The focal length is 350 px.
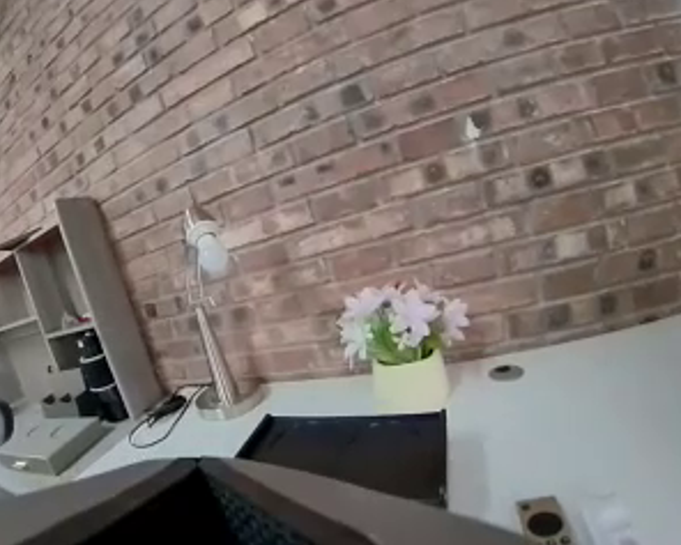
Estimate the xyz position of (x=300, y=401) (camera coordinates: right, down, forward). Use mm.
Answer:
(-69, 256, 676)

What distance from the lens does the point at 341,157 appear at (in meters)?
0.656

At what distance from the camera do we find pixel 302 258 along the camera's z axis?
709 millimetres

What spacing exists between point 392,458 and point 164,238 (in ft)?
2.215

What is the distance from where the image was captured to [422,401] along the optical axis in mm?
573

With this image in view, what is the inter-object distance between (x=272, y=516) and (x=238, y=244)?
699mm

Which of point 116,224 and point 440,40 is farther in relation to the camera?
point 116,224

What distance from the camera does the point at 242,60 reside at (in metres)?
0.636

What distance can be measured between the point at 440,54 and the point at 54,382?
48.82 inches

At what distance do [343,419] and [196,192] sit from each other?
55.8 centimetres

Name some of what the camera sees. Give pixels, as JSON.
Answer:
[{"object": "dark remote", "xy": [555, 527]}]

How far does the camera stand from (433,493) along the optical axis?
0.313 m

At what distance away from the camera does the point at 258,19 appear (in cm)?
61.2

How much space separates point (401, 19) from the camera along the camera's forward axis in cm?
58.4

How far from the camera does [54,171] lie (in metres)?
0.769

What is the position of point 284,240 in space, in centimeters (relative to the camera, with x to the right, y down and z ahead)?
(-11.1, -6.6, 70.7)

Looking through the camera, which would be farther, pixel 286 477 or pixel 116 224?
pixel 116 224

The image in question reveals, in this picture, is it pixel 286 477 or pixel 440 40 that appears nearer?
pixel 286 477
